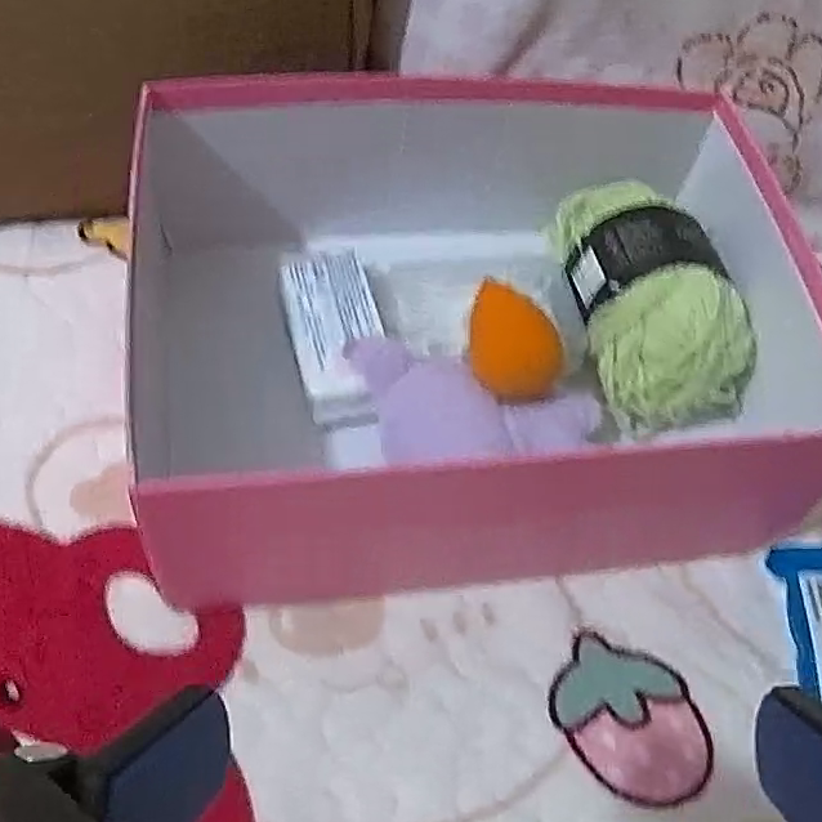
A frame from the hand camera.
> Drag the green yarn ball horizontally toward the nearest side edge of the frame. Which of its sides is at the back, left or right?
(1) left
(2) right
1
> Compared with the green yarn ball, which side edge of the frame is the orange egg-shaped sponge closer to, left or right?
(1) left
(2) right
1
